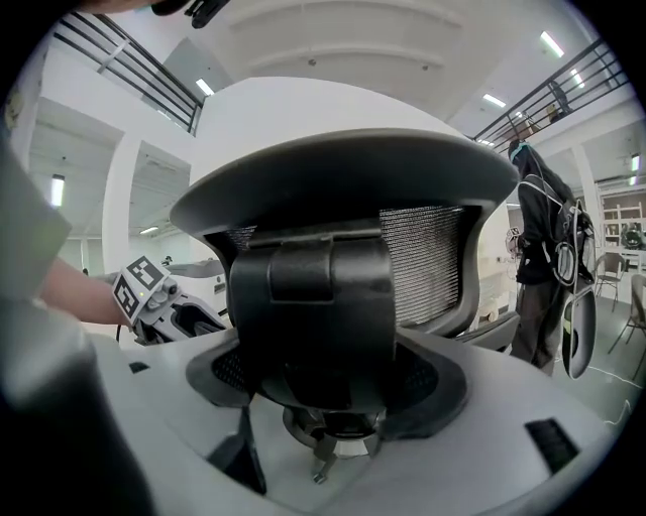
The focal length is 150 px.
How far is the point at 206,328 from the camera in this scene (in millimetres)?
217

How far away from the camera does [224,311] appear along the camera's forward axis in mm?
1056

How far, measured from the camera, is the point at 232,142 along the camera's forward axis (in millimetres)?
1346

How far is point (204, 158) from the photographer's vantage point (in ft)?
4.608

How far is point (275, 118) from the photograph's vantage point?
1.273 metres

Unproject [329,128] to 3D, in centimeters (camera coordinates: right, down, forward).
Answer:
(5.3, -121.4, 122.6)

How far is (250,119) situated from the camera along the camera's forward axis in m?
1.303

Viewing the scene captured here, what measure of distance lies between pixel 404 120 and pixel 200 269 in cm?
227.7

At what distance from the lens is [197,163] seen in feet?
4.663

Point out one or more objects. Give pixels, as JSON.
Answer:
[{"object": "black back support block", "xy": [312, 313]}]

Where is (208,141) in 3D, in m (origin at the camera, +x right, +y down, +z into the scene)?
(-1.462, -1.428, 1.385)

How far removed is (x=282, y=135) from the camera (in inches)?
50.38
